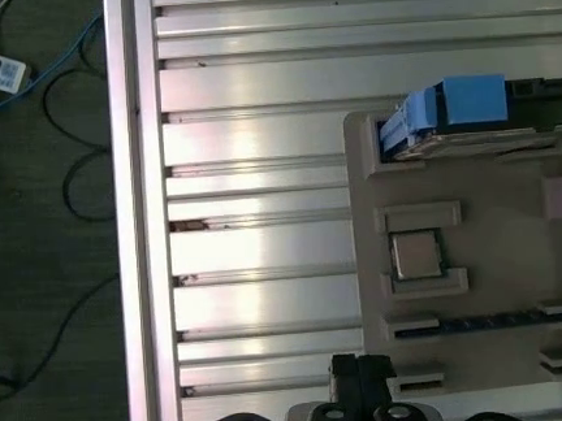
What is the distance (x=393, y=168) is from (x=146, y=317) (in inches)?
8.21

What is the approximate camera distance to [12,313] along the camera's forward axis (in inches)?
49.41

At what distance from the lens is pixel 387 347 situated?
36.7cm

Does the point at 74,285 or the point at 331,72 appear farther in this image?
the point at 74,285

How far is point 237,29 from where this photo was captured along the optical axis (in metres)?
0.38

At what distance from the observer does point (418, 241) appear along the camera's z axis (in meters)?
0.36

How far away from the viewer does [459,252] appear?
1.192 feet

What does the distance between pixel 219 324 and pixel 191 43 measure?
20.7cm

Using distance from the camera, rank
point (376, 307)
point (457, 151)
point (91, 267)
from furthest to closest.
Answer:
point (91, 267), point (376, 307), point (457, 151)

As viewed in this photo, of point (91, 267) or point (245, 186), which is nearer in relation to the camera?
point (245, 186)

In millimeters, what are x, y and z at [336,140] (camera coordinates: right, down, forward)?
(41, -51, 377)

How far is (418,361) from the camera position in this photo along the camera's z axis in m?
0.37

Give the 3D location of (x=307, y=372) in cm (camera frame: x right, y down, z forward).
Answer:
(2.0, 11.7, 38.1)

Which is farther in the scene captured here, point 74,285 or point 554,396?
point 74,285

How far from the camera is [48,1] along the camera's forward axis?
124.6 centimetres

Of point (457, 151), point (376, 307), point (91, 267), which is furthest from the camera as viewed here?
point (91, 267)

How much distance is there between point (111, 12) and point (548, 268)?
0.37m

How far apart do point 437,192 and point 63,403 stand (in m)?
1.17

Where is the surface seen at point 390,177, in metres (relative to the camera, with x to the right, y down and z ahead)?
(0.079, -0.024, 0.365)

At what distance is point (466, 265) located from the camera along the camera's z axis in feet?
1.19

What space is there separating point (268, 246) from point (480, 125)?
0.660 feet

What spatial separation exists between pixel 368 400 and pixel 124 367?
3.976ft

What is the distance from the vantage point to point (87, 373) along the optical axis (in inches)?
49.04
